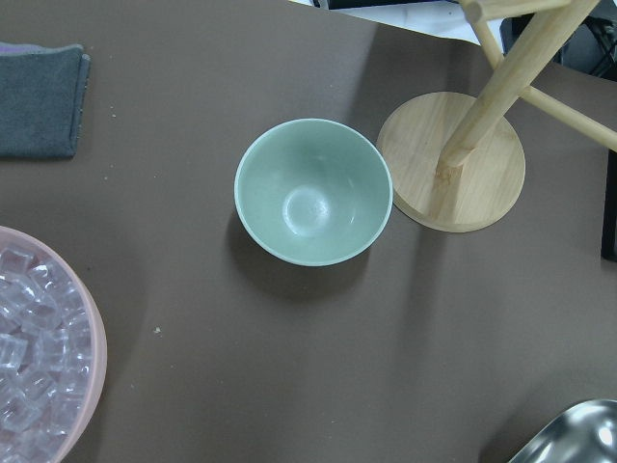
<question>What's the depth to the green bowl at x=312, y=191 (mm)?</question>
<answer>427 millimeters</answer>
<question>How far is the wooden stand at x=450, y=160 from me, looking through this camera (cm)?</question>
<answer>42.7 centimeters</answer>
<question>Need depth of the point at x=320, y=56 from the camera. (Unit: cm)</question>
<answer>48.2 centimeters</answer>
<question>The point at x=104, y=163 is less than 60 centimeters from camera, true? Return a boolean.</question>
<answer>True</answer>
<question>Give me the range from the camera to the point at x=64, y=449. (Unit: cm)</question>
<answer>28.0 centimeters</answer>
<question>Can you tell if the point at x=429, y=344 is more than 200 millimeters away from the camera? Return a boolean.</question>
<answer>True</answer>
